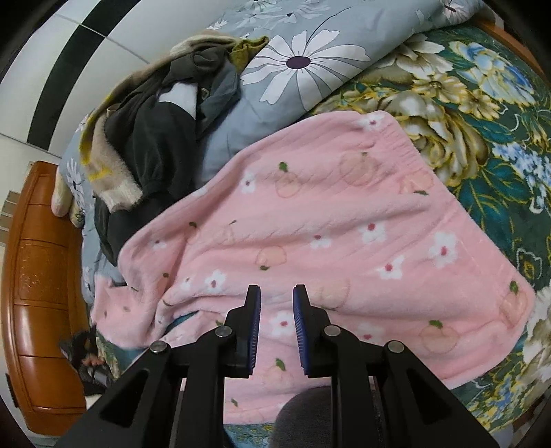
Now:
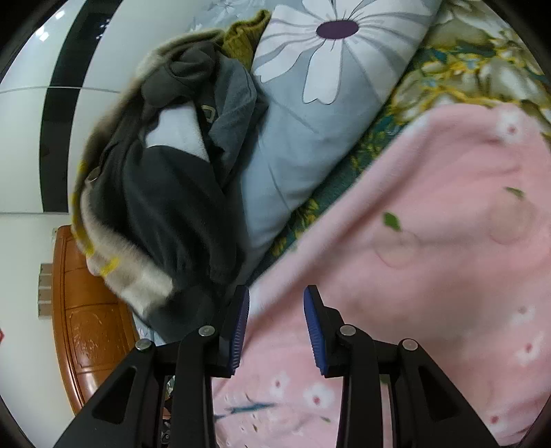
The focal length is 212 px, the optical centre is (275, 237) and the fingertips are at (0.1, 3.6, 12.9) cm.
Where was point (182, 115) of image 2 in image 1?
[188, 89]
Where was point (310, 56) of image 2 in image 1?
[274, 75]
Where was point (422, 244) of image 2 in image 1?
[301, 182]
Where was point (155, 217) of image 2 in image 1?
[151, 142]
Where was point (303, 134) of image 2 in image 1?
[252, 118]
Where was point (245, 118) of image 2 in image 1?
[223, 101]
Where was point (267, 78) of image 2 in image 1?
[246, 82]
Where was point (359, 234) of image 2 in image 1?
[265, 174]
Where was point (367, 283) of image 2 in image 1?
[265, 205]
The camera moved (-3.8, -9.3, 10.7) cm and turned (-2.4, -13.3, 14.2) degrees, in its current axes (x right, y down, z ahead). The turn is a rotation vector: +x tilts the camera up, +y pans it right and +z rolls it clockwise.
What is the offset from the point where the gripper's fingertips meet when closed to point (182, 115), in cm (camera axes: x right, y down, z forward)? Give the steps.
In image 1: (188, 89)
Lens distortion: too large to triangulate
Estimated depth ≈ 18.3 cm
Right of the camera ≈ -9.9 cm
Down from the camera ≈ -13.0 cm
From the fingertips = (right, down, depth) − fingertips = (-9.9, -13.0, 18.3) − (0.1, 3.6, 12.9) = (-10.0, -16.6, 5.4) cm
Between the fingers? no
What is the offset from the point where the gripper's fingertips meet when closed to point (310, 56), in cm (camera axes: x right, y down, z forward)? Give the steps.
In image 1: (274, 75)
Lens distortion: too large to triangulate
Estimated depth ≈ 14.1 cm
Right of the camera ≈ 3.3 cm
Down from the camera ≈ -16.7 cm
From the fingertips = (right, down, depth) − fingertips = (3.3, -16.7, 14.1) − (0.1, 3.6, 12.9) = (3.2, -20.3, 1.2) cm
Between the fingers? no
